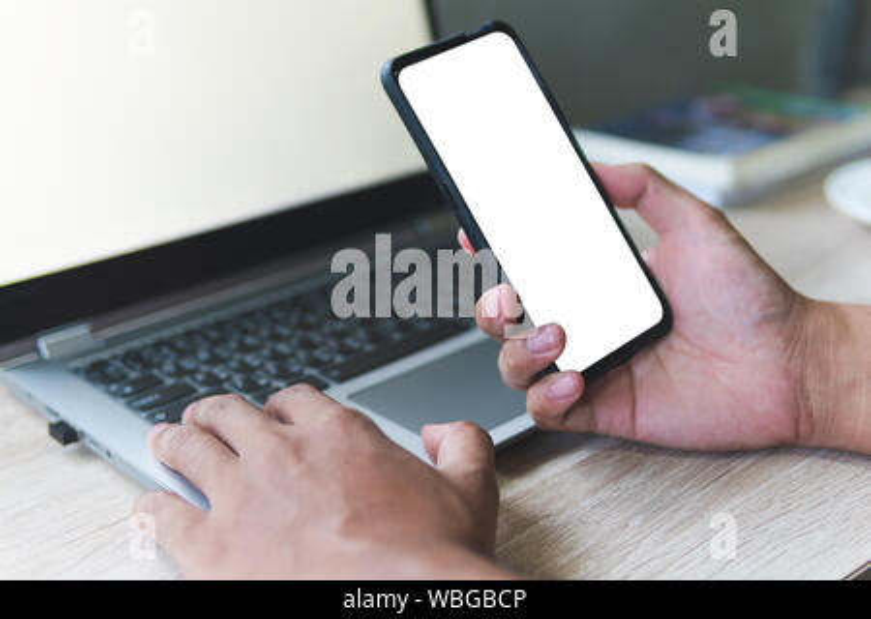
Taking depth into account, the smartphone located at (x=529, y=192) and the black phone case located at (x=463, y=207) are 38 millimeters apart.
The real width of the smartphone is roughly 61 millimeters.
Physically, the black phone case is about 157 millimeters in length.
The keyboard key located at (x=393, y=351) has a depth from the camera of 678 millimeters.
